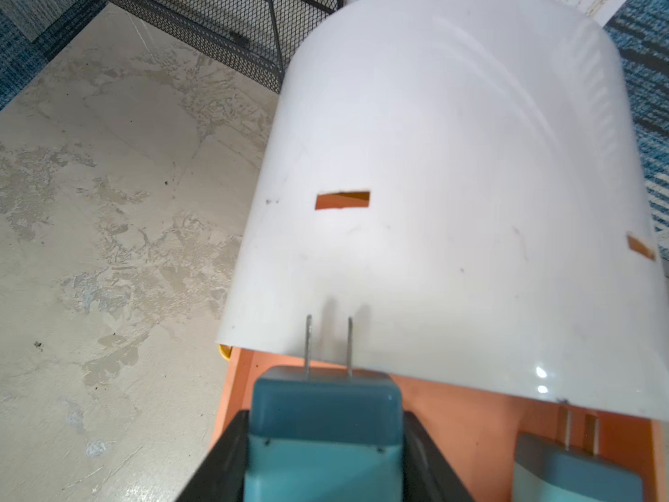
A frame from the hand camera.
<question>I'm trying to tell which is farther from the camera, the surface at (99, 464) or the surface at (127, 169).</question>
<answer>the surface at (127, 169)</answer>
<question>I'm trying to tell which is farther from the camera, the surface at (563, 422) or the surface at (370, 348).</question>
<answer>the surface at (563, 422)</answer>
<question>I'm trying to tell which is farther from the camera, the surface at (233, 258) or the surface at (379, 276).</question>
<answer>the surface at (233, 258)</answer>
